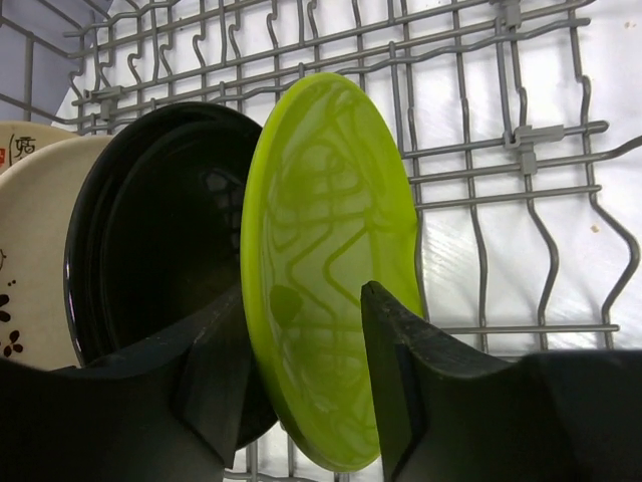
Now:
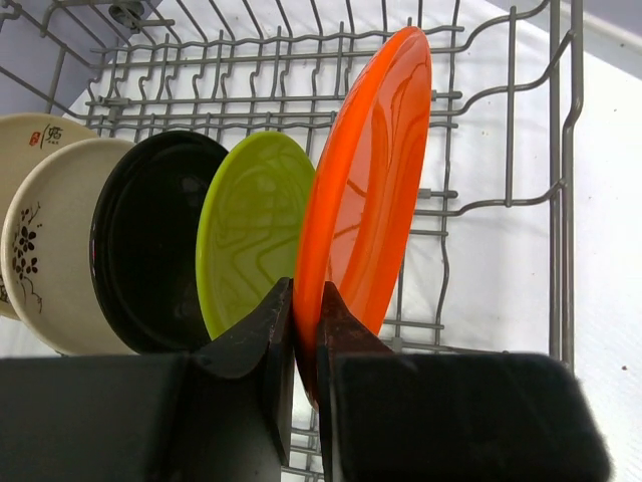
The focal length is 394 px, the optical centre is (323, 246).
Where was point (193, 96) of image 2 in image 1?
[198, 66]
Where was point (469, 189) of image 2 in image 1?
[619, 116]
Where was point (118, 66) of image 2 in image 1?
[101, 48]
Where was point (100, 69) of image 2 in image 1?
[82, 58]
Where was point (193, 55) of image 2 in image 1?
[187, 13]
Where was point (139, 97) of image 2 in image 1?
[133, 82]
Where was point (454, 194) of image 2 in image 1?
[602, 126]
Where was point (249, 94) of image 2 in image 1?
[269, 46]
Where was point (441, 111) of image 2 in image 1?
[553, 7]
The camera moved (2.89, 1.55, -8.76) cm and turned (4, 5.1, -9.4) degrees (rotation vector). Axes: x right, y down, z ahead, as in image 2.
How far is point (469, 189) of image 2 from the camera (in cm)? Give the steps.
Same point in image 1: (619, 116)
Lens distortion: small
With the camera's turn undone = (619, 116) rotated by (-4, -5.1, 9.4) degrees = (577, 196)
Disparity in x = 577 - 469 = 108 px
Pixels from centre = 577 - 323 = 254 px
Depth = (focal length × move right - pixels from centre × move ahead) / disparity = (394 × 2.89 - 254 × (-8.76)) / 108 = (1138.66 - (-2225.04)) / 108 = 3363.7 / 108 = 31.1 cm
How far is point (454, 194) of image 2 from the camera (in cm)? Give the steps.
Same point in image 1: (602, 126)
Lens distortion: small
With the camera's turn undone = (602, 126) rotated by (-4, -5.1, 9.4) degrees = (561, 202)
Disparity in x = 561 - 454 = 107 px
Pixels from centre = 561 - 323 = 238 px
Depth = (focal length × move right - pixels from centre × move ahead) / disparity = (394 × 2.89 - 238 × (-8.76)) / 107 = (1138.66 - (-2084.88)) / 107 = 3223.54 / 107 = 30.1 cm
